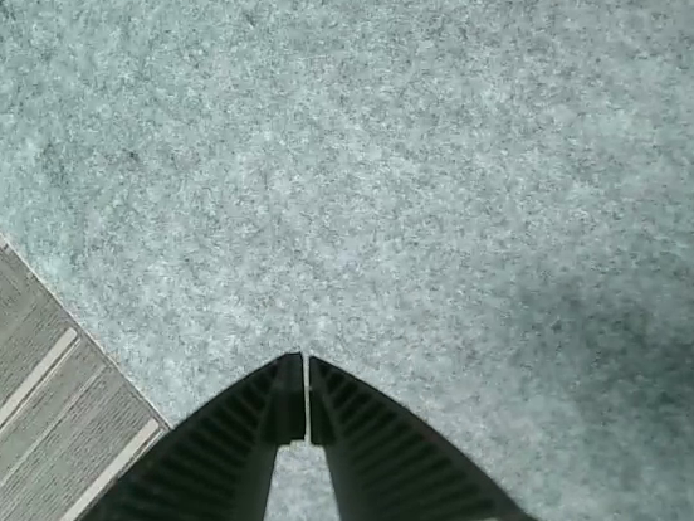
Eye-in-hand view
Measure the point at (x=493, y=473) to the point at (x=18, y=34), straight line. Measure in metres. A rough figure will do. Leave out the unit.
0.30
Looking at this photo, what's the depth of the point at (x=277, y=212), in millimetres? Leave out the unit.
246
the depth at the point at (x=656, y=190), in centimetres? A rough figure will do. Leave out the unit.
22
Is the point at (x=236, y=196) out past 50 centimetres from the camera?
No.
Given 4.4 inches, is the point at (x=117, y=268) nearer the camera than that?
No.
